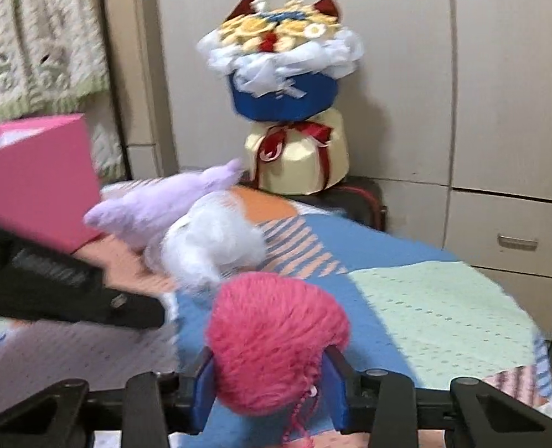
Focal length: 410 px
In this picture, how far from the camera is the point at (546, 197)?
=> About 0.781 m.
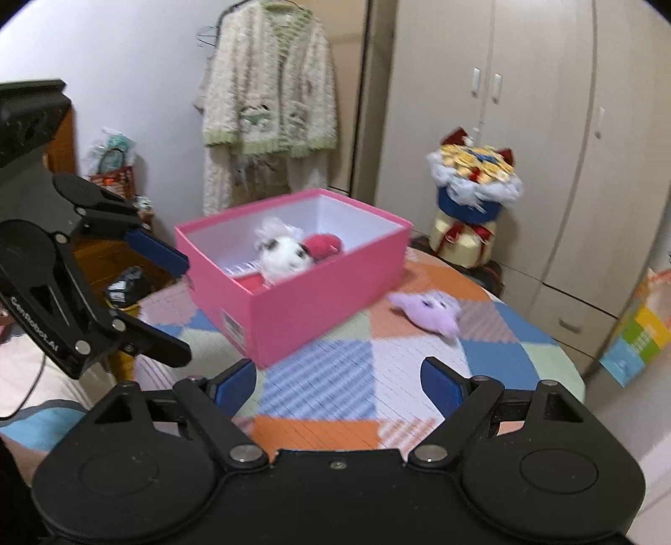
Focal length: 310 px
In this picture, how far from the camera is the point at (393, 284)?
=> About 0.501 m.
